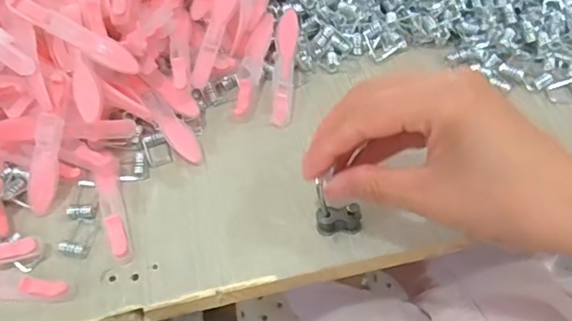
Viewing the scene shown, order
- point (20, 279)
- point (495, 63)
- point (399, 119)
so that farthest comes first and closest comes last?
point (495, 63) > point (20, 279) > point (399, 119)

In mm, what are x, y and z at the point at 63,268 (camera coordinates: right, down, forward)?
(-117, 57, 297)

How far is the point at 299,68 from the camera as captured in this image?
36.8cm

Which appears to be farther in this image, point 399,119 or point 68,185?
point 68,185

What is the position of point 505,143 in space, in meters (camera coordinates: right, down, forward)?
(0.085, -0.007, 0.216)

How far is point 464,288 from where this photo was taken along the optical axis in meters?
0.338

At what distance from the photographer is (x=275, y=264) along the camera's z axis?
0.291 meters

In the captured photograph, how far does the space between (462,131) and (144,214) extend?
181mm

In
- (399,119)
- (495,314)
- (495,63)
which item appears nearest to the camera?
(399,119)

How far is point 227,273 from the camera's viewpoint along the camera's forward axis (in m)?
0.290

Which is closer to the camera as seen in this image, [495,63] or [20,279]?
[20,279]

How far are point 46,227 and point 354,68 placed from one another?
0.209 metres

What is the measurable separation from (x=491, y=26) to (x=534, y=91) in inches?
2.01

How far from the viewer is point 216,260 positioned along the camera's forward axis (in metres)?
0.294

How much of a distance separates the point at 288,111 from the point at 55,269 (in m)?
0.158

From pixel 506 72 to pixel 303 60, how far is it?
129mm

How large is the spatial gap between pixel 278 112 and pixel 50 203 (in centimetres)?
14.2

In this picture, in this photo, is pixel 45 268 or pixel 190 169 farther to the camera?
pixel 190 169

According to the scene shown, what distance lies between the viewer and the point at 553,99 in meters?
0.338

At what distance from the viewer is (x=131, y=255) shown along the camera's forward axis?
0.297 meters

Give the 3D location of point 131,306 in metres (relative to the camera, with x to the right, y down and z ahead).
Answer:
(-0.078, 0.074, 0.284)

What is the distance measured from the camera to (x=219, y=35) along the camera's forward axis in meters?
0.347

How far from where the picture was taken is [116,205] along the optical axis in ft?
1.034
